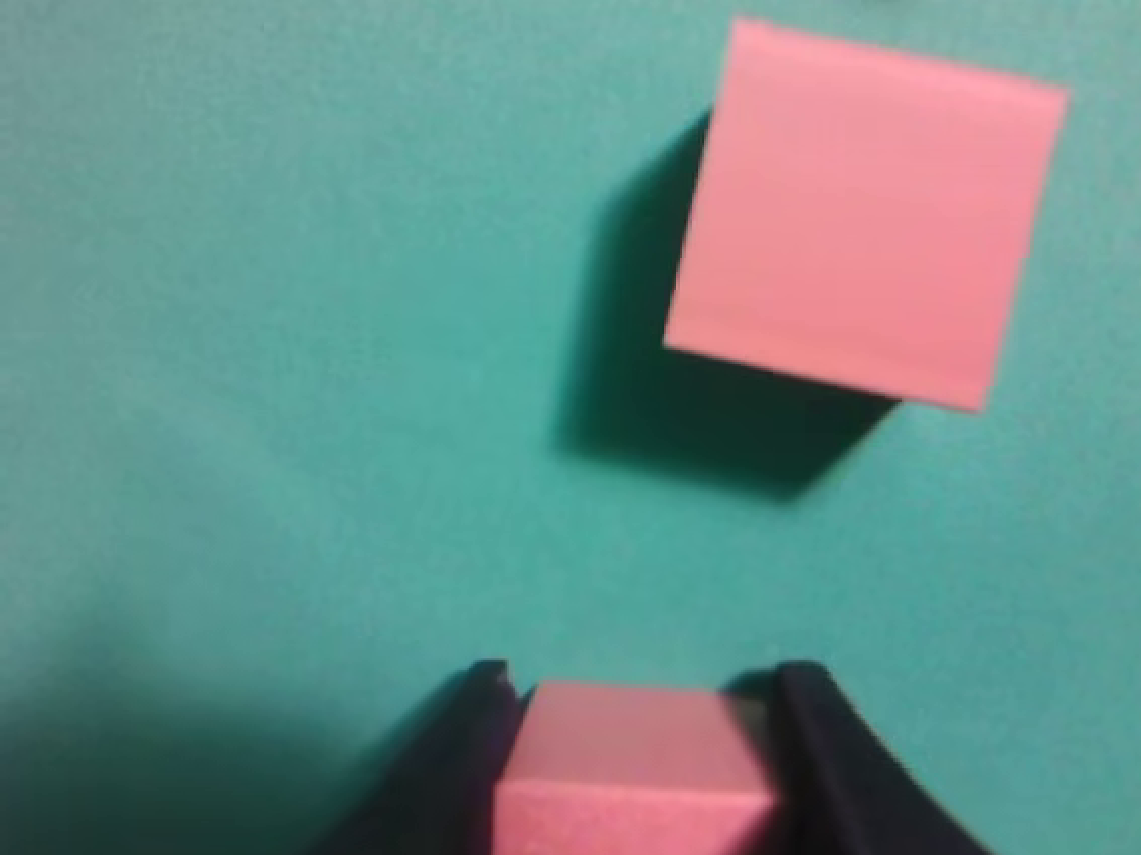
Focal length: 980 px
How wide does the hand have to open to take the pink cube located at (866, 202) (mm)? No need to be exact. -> ~29 mm
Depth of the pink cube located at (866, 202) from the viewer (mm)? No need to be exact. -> ~88 mm
